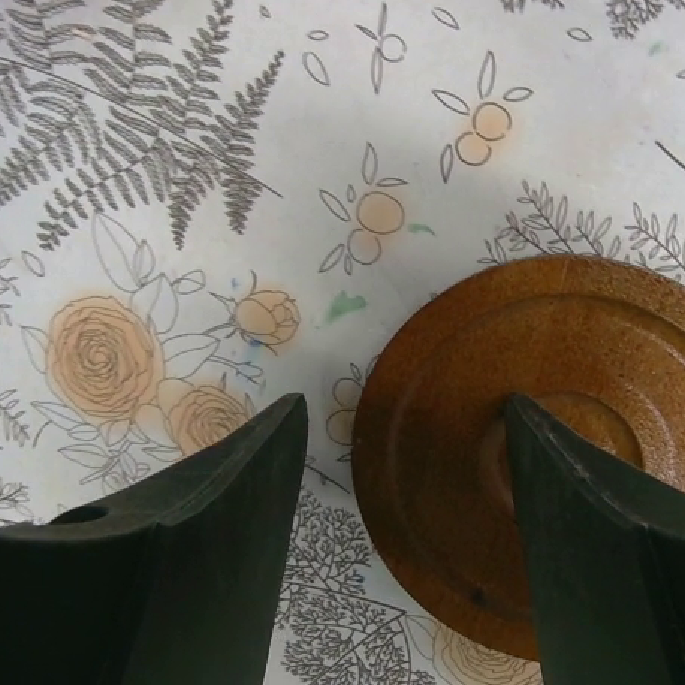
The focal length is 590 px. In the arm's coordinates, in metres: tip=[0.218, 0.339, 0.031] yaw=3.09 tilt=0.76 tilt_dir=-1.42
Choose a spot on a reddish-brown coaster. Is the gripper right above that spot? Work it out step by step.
Reddish-brown coaster: pixel (621, 349)
Going straight down, the gripper lands at: (411, 400)
Offset right in the picture ≈ 0.053 m
Offset up in the picture ≈ 0.016 m
Picture right, in the arm's axes = (cos(yaw), sin(yaw)) = (cos(3.09), sin(3.09)) = (-0.999, 0.052)
Picture up, in the arm's axes = (-sin(yaw), cos(yaw)) = (-0.052, -0.999)
Move = offset right × picture right + offset up × picture up = 0.053 × (-0.999, 0.052) + 0.016 × (-0.052, -0.999) = (-0.054, -0.013) m
Target = tip + move = (0.218, 0.339) + (-0.054, -0.013) = (0.164, 0.326) m
Length of the move = √((-0.054)² + (-0.013)²) = 0.056 m
Lined up (within 0.02 m)? 0.056 ≥ 0.02, so no
